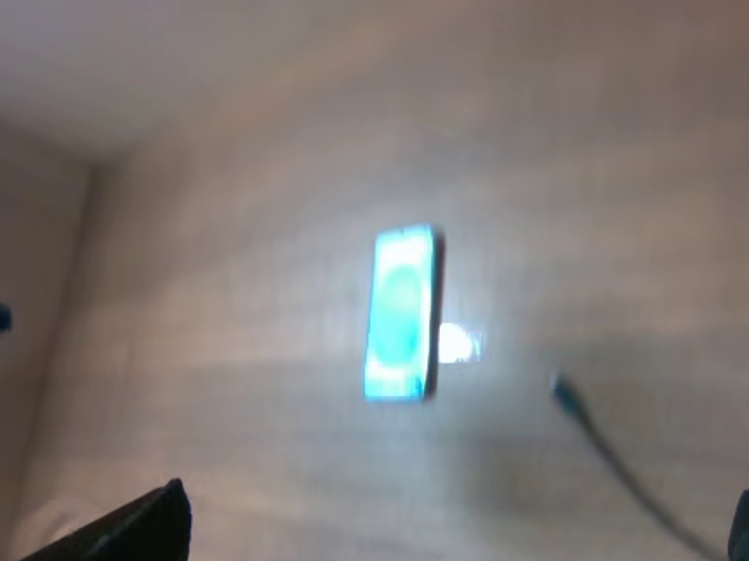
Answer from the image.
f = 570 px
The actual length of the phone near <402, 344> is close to 15.1 centimeters.
